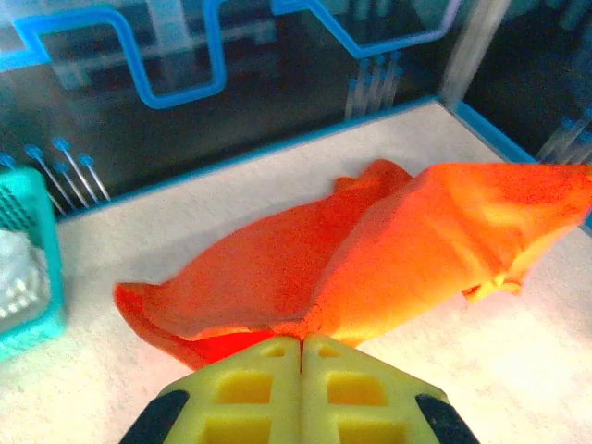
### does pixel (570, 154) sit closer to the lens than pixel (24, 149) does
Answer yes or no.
No.

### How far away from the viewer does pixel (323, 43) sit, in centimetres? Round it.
61

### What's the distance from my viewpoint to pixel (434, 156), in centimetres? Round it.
72

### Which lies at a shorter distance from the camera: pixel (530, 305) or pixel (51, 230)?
pixel (51, 230)

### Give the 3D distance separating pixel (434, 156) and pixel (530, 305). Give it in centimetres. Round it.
32

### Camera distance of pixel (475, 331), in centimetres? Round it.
51

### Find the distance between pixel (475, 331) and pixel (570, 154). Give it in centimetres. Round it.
42

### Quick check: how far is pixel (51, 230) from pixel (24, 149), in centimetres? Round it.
14

